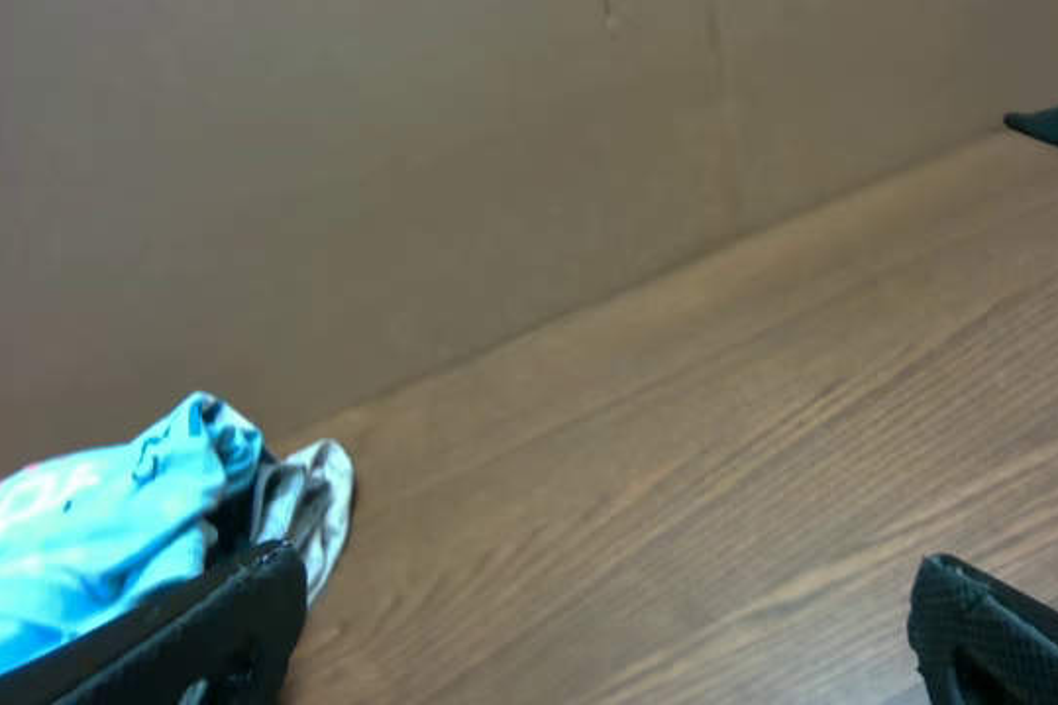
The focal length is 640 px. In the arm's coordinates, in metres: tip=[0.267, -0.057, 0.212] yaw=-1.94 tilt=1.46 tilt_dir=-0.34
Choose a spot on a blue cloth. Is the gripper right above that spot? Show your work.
Blue cloth: at (97, 531)
Where the gripper would land: below the image
Offset right in the image ≈ -0.273 m
Offset up in the image ≈ 0.143 m
Image right, in the arm's axes = (cos(yaw), sin(yaw)) = (cos(-1.94), sin(-1.94)) = (-0.361, -0.933)
Image up, in the arm's axes = (-sin(yaw), cos(yaw)) = (0.933, -0.361)
Move = offset right × image right + offset up × image up = -0.273 × (-0.361, -0.933) + 0.143 × (0.933, -0.361) = (0.232, 0.203) m
Goal = tip + move = (0.267, -0.057) + (0.232, 0.203) = (0.499, 0.146) m
Distance to move = √(0.232² + 0.203²) = 0.308 m
Lined up (within 0.02 m)? 0.308 ≥ 0.02, so no
